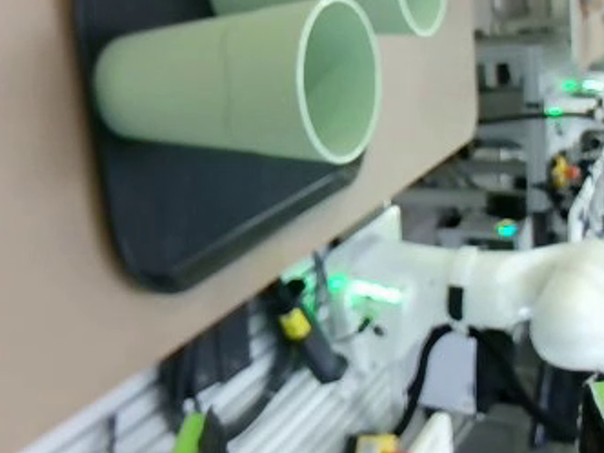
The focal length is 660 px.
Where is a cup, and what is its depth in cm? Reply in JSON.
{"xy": [279, 82], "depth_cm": 30.7}
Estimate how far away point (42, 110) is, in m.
0.35
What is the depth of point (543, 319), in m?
0.81
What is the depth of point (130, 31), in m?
0.41
